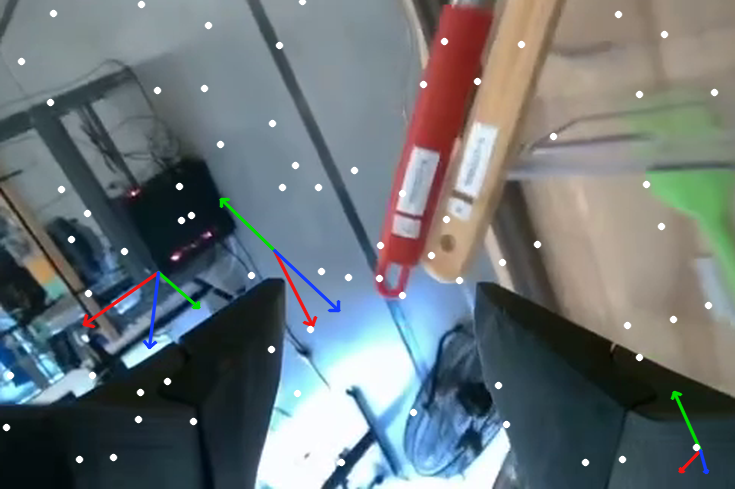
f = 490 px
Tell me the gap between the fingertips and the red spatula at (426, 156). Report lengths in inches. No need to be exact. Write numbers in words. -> four inches
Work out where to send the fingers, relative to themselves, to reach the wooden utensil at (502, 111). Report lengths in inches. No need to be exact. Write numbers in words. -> right two inches, up one inch, forward four inches
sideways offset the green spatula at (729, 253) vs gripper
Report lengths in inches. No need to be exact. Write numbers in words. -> right eight inches
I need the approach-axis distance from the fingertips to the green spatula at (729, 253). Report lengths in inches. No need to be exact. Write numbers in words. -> six inches
